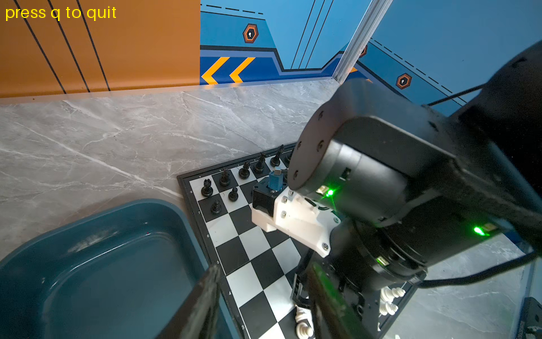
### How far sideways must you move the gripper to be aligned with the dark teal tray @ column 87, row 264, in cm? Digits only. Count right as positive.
-20.5

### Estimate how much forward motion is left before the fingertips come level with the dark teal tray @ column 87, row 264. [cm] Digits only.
9.2

